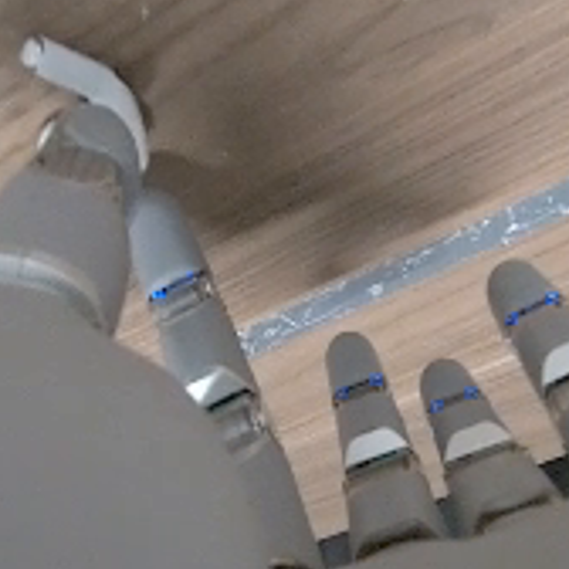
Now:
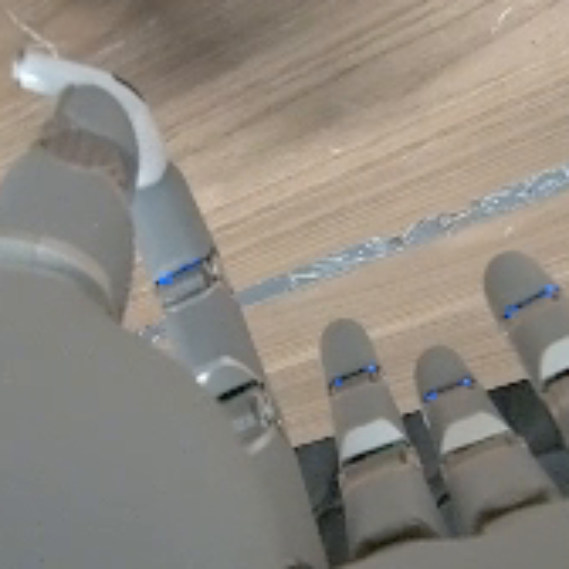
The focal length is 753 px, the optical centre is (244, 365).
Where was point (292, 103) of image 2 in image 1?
out of view
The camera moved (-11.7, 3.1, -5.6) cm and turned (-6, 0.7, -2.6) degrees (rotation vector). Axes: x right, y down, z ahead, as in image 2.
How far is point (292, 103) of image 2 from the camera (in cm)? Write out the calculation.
In image 1: out of view, so can't triangulate
Depth ≈ 23.7 cm
